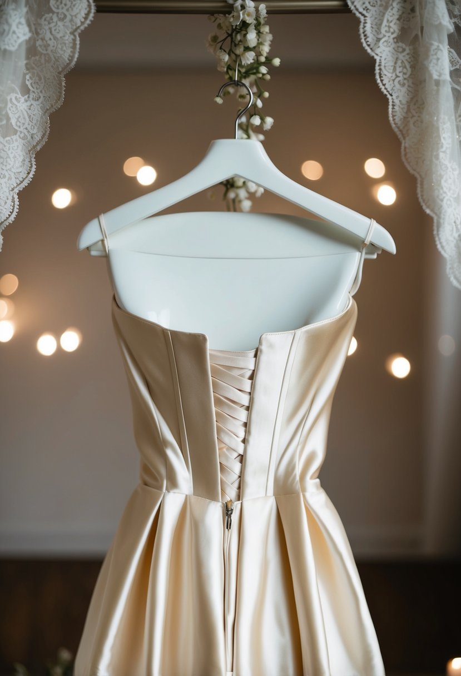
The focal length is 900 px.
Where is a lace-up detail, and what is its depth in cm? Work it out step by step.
Location: (232, 413)
Edge pixels: (231, 498), (232, 352)
Size in the image = √((232 - 231)² + (498 - 352)²) = 146 px
Real size ≈ 19.6 cm
Distance from the camera = focal length · real size / size in the image = 900 · 19.6 / 146 = 120.8 cm
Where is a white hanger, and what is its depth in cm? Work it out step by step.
Location: (226, 168)
Edge pixels: (85, 225), (388, 233)
Size in the image = √((388 - 85)² + (233 - 225)²) = 303 px
Real size ≈ 41.9 cm
Distance from the camera = focal length · real size / size in the image = 900 · 41.9 / 303 = 124.5 cm
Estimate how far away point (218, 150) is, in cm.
125.4
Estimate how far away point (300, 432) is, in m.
1.220
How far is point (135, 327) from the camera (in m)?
1.212
